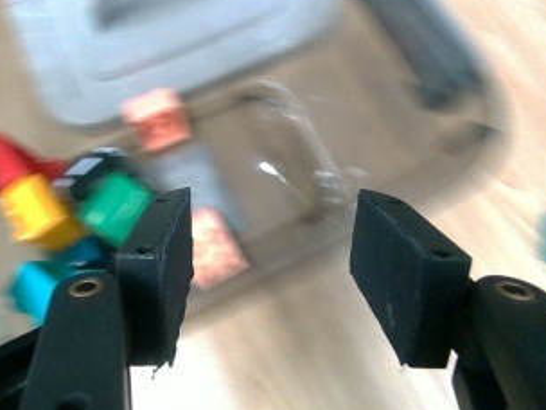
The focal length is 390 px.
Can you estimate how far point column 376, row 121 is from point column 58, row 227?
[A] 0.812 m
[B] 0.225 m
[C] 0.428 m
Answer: B
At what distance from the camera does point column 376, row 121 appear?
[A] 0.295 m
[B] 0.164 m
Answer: A
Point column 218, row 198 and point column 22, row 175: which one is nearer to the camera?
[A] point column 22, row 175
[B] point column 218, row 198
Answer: A
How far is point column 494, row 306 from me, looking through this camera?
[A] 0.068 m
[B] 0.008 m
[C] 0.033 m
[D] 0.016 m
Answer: A
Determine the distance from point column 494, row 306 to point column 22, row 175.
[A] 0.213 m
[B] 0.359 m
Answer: A
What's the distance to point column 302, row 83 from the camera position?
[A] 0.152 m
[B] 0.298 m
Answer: B
